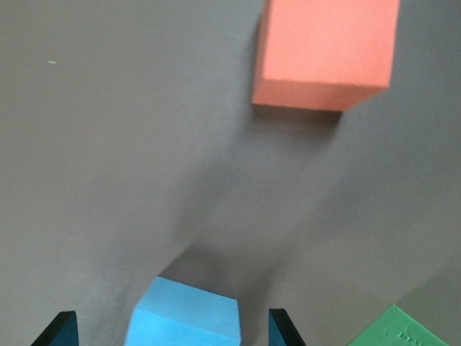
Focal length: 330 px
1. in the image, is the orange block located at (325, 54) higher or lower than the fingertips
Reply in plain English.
The orange block located at (325, 54) is higher in the image.
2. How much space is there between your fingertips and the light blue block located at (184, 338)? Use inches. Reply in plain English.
The light blue block located at (184, 338) is located 0.6 inches from the end effector's fingertips.
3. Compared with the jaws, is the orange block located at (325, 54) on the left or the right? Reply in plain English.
Relative to the end effector, the orange block located at (325, 54) falls on the right.
